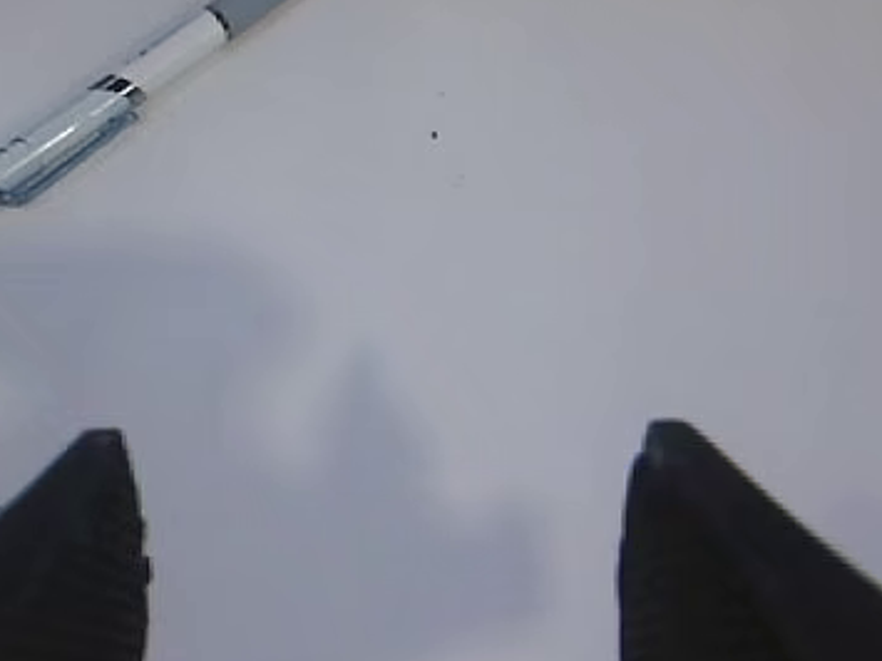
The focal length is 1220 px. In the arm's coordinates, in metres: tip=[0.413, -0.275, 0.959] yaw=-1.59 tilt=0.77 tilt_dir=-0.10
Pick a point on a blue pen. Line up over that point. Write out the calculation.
Blue pen: at (142, 78)
Going straight down, the gripper lands at: (304, 561)
Gap right in the image: about -0.045 m
Gap up in the image: about 0.128 m
Image right, in the arm's axes = (cos(yaw), sin(yaw)) = (cos(-1.59), sin(-1.59)) = (-0.019, -1.000)
Image up, in the arm's axes = (-sin(yaw), cos(yaw)) = (1.000, -0.019)
Move = gap right * image right + gap up * image up = -0.045 * (-0.019, -1.000) + 0.128 * (1.000, -0.019) = (0.129, 0.043) m
Goal = tip + move = (0.413, -0.275) + (0.129, 0.043) = (0.542, -0.232) m
Distance to move = sqrt(0.129^2 + 0.043^2) = 0.136 m
Already lined up (within 0.02 m)? 0.136 >= 0.02, so no
